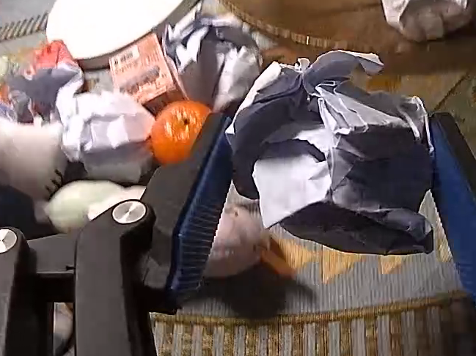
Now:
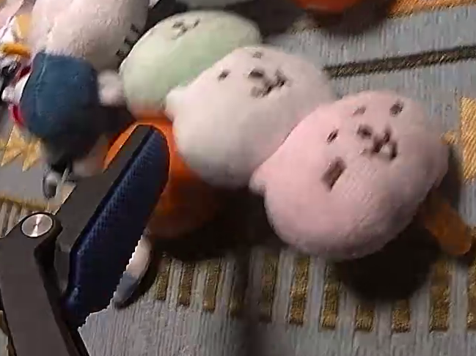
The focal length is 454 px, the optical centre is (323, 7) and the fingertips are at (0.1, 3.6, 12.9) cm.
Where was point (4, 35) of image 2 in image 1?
out of view
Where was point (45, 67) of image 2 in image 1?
out of view
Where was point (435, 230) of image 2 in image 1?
[244, 315]
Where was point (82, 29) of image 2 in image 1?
[22, 171]
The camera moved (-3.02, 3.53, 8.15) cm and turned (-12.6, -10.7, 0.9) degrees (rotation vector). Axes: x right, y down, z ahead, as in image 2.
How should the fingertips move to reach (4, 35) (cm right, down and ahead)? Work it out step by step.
Match in image 1: out of view, so can't triangulate
Estimated depth: about 18.9 cm
Right of the camera: about -16.3 cm
Down from the camera: about 1.4 cm
From the fingertips = (right, down, depth) - fingertips = (-16.3, 1.4, 18.9) - (0.1, 3.6, 12.9) = (-16.4, -2.2, 6.0) cm
If I closed now, would that point be between the fingertips? no
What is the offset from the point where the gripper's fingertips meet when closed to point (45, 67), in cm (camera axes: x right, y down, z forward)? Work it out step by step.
Match in image 1: out of view, so can't triangulate
Estimated depth: about 14.7 cm
Right of the camera: about -10.5 cm
Down from the camera: about 2.3 cm
From the fingertips = (right, down, depth) - fingertips = (-10.5, 2.3, 14.7) - (0.1, 3.6, 12.9) = (-10.6, -1.3, 1.8) cm
If I closed now, would that point be between the fingertips? no
